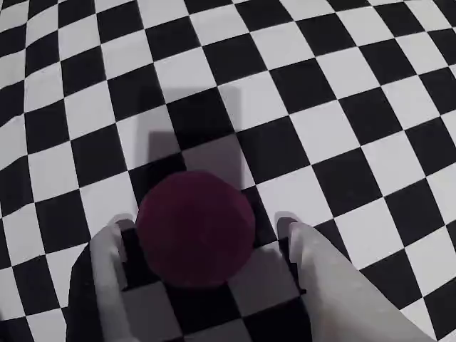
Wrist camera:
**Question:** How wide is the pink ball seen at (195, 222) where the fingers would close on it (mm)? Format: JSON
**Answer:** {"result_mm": 33}

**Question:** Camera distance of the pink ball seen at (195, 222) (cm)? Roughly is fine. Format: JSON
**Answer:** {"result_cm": 10}

